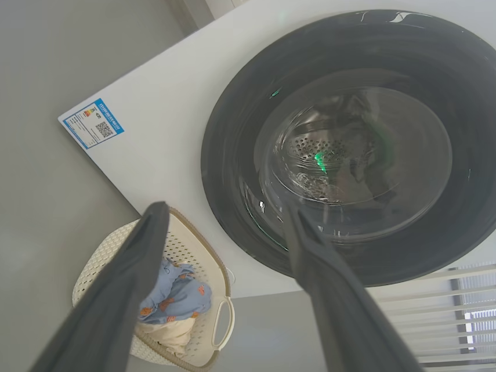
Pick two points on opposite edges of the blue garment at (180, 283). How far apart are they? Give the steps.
Actual size ~ 11.1 cm
Endpoints: (171, 320), (185, 264)
Apparent size = sqrt((185 - 171)**2 + (320 - 264)**2) = 58 px
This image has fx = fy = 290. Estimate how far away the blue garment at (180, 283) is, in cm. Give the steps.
Distance = focal length * actual size / apparent size = 290 * 11.1 / 58 = 55.5 cm
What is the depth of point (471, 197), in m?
0.42
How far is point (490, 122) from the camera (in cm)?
35.3
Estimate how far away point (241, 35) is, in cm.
37.2
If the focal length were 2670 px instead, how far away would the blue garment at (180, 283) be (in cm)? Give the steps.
Distance = focal length * actual size / apparent size = 2670 * 11.1 / 58 = 511.0 cm
